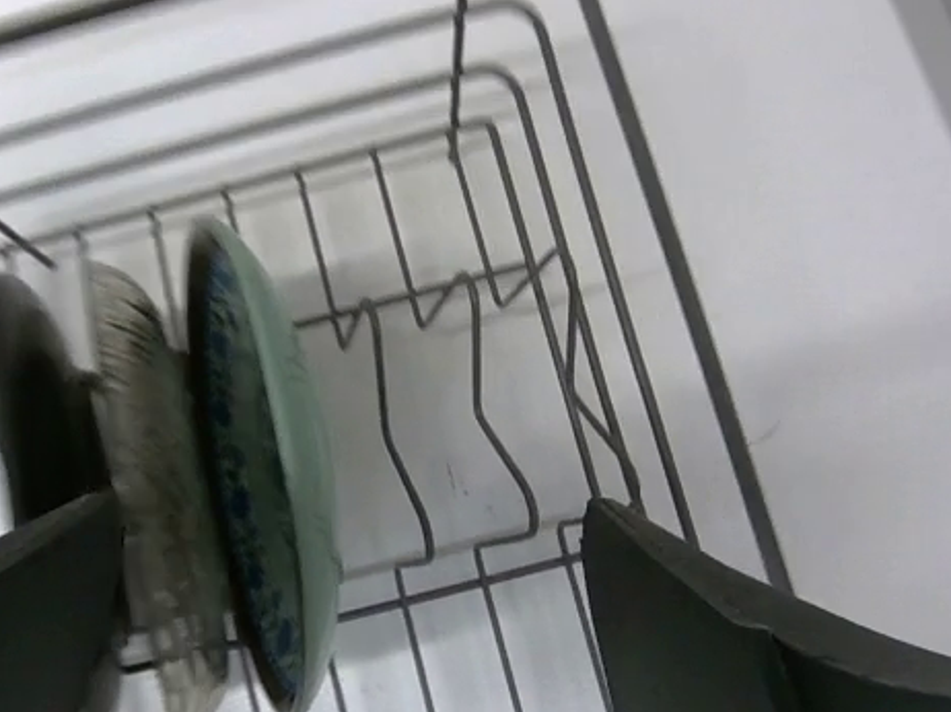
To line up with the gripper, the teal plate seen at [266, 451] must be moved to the right in this image.
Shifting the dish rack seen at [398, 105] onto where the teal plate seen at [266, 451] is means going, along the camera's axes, 35mm left, 139mm down and 146mm back.
